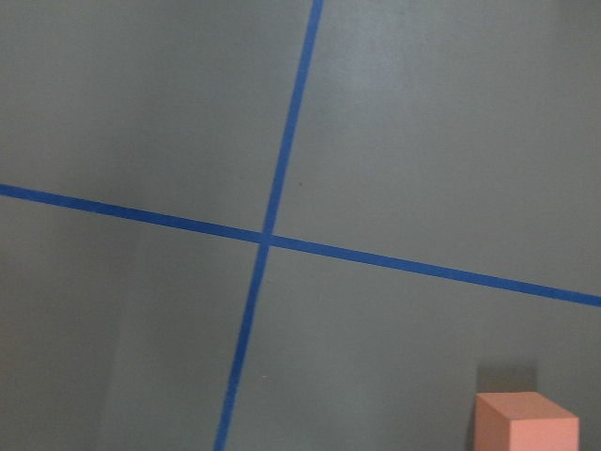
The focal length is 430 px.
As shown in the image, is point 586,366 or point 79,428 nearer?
point 79,428

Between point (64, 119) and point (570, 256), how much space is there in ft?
1.622

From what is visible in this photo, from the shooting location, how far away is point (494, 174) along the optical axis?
0.419 meters

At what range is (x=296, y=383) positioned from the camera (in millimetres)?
401

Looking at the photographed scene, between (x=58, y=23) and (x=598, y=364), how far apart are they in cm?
60.5

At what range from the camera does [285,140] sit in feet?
1.325

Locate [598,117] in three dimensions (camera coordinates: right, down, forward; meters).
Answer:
(0.296, -0.105, 0.428)

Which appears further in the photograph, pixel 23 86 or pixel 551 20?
pixel 551 20

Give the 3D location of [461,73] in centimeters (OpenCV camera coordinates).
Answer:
(15.5, -14.5, 41.8)

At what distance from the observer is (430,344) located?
1.350 feet

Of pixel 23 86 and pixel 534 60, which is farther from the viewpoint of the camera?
pixel 534 60

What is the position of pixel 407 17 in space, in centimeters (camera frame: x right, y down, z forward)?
(10.2, -19.8, 41.5)

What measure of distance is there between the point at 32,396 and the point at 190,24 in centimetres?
36.3

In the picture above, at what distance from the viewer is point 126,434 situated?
1.272ft

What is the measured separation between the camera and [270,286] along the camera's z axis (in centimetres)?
40.1

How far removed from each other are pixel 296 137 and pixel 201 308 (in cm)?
18.0

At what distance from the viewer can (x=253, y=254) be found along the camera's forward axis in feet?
1.311

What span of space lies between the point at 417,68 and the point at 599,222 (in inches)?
9.29

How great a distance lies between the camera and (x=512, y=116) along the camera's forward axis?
42.1 cm

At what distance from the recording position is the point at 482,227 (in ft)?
1.369

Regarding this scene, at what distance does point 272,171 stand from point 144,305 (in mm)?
169
